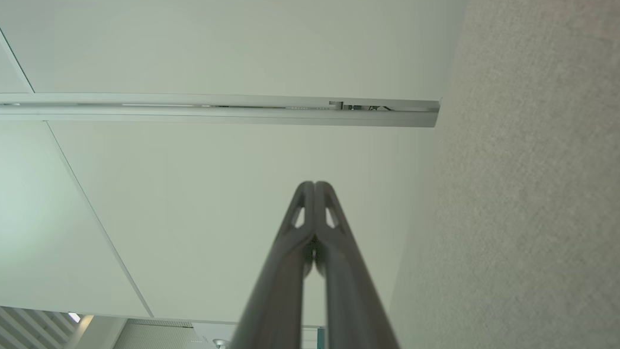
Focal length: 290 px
The z-distance from the camera to the spot at x=9, y=277 is 1.356 meters.
Going straight from the spot at x=394, y=229 to the spot at x=9, y=277 covers 1.782 meters.
distance from the spot at x=553, y=127 to the spot at x=278, y=196 is roughly 0.751 meters
Weighing the spot at x=515, y=229 against the spot at x=113, y=162 for camera distance, the nearer is the spot at x=515, y=229.
Straight-line distance, the spot at x=549, y=329 to the spot at x=113, y=162: 1.033 meters.
The image puts the spot at x=394, y=229 at a depth of 0.905 meters.
The distance between the camera and the spot at x=549, y=329 comes out to 0.170 meters.
The distance between the lens and the spot at x=278, y=196 is 0.875 meters.
